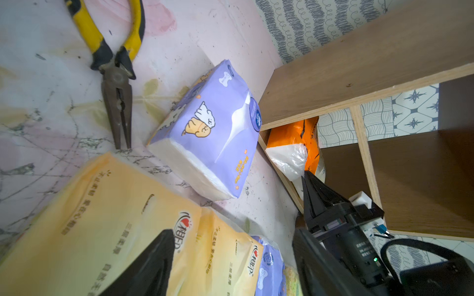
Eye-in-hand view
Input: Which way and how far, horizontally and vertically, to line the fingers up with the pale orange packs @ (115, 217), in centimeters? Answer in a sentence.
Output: To aim the arm at the pale orange packs @ (115, 217), jog it 7.5cm left and 0.2cm up.
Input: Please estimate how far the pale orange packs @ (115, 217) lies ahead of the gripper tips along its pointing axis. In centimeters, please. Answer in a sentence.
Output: The fingertips would draw level with the pale orange packs @ (115, 217) after a forward move of 1.2cm.
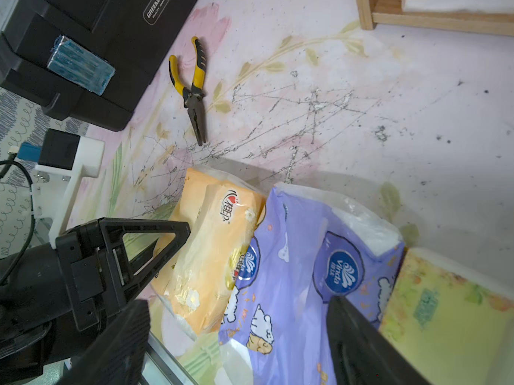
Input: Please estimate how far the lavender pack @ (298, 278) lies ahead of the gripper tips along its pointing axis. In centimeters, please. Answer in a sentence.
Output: The fingertips would draw level with the lavender pack @ (298, 278) after a forward move of 6.4cm.
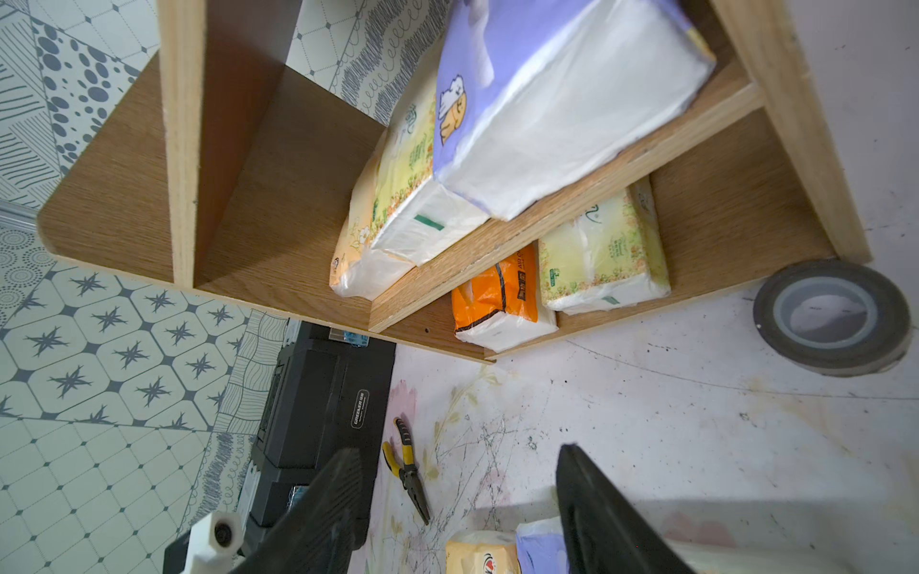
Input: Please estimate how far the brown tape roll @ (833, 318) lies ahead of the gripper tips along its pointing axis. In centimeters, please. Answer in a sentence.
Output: The fingertips would draw level with the brown tape roll @ (833, 318) after a forward move of 9.9cm.
